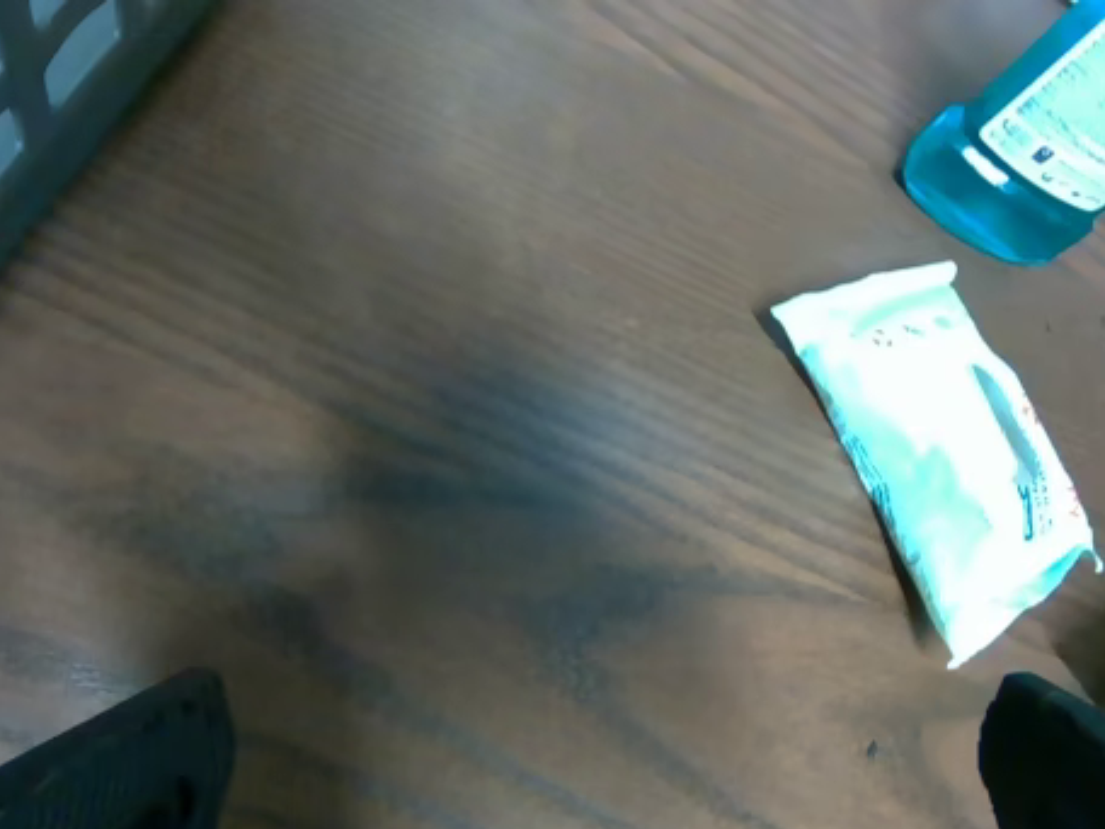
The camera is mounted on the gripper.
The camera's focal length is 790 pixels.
Along its longest axis, how long is the white wipes pack located at x=926, y=403 (centimeters)? Answer: 11.6 cm
Could a parallel gripper set to 3 cm close around the white wipes pack located at x=926, y=403? Answer: No
For this image, determine the depth of the white wipes pack located at x=926, y=403. Answer in centimeters. Answer: 24.1 cm
